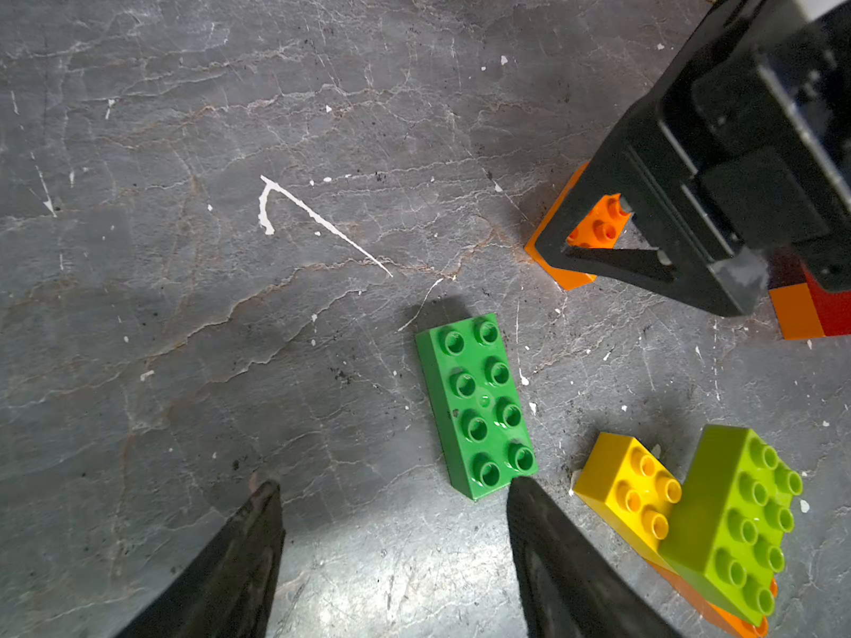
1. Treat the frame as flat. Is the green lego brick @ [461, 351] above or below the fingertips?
above
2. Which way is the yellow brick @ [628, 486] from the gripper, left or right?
right
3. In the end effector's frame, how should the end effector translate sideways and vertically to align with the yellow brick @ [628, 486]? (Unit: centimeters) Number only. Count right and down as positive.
+9.8, +4.6
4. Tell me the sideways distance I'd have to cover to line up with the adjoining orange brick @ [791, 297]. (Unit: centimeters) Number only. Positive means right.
+24.7
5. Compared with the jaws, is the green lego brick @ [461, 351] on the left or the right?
right
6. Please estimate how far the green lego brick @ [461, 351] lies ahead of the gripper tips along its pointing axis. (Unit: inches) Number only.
2.2
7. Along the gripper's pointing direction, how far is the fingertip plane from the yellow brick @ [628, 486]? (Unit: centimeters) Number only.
4.1
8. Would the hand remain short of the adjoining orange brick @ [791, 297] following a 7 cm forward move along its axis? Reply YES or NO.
YES
